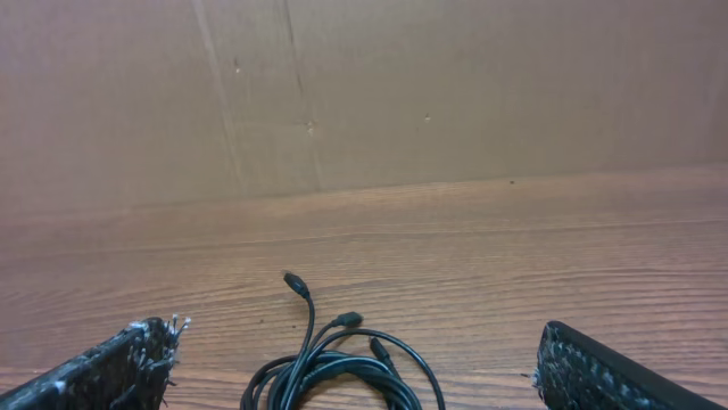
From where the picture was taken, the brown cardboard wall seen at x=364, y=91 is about 22.7 inches away.
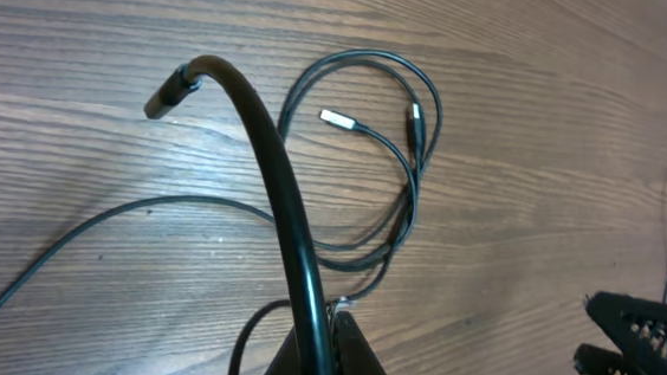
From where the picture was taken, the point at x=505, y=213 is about 16.8 inches away.
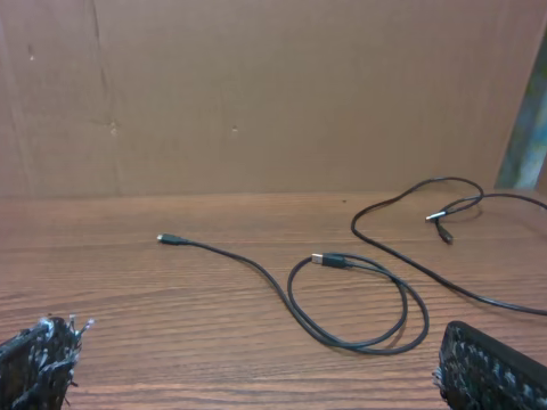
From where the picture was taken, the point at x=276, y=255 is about 18.3 inches away.
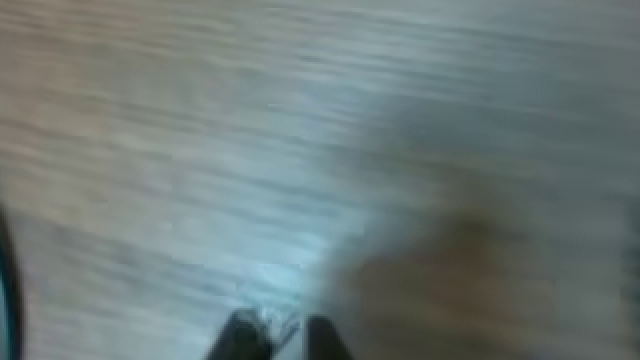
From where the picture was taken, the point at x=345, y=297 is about 5.8 inches away.
